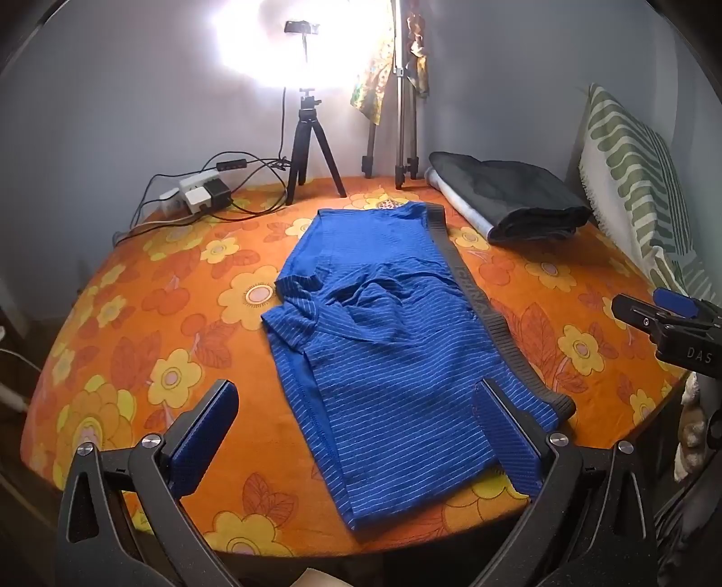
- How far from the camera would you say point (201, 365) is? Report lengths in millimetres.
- Roughly 236mm.
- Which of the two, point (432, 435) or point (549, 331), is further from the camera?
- Point (549, 331) is deeper.
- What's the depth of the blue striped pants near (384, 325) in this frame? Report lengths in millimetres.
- Approximately 253mm.
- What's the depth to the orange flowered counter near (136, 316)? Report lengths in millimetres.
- The depth is 286mm.
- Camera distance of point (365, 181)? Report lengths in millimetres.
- 569mm from the camera.
